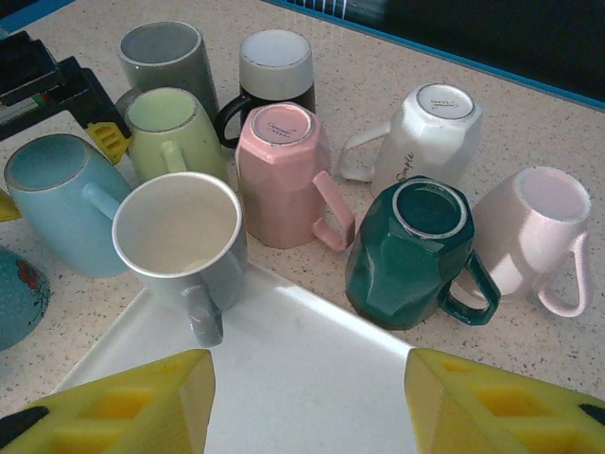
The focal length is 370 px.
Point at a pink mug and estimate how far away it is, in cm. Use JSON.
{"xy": [282, 151], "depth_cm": 26.3}
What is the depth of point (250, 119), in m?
0.278
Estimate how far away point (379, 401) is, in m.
0.272
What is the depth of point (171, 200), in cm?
26.3
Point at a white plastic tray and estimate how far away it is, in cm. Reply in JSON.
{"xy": [309, 375], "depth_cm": 28.1}
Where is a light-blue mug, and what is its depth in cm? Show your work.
Pixel: (49, 172)
Endpoints: (40, 236), (117, 170)
Apparent span = √((117 - 40)² + (236 - 170)²) = 101 px
Physical span ≈ 7.3 cm
Distance = focal length · physical span / apparent span = 370 · 7.3 / 101 = 26.7 cm
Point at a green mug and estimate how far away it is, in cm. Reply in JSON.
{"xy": [412, 245], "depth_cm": 22.4}
